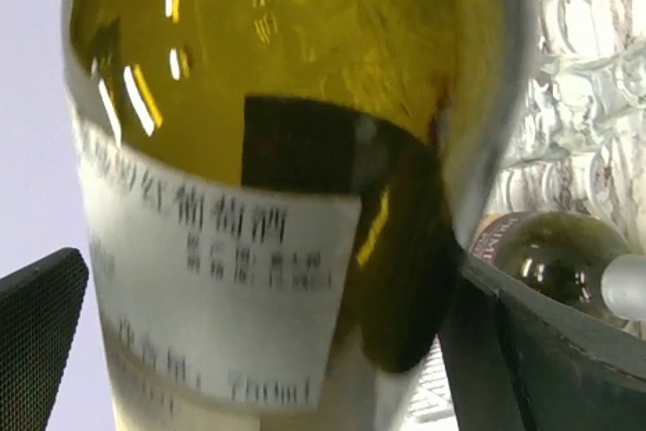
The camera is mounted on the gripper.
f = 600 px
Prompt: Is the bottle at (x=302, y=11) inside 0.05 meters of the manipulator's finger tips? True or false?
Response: False.

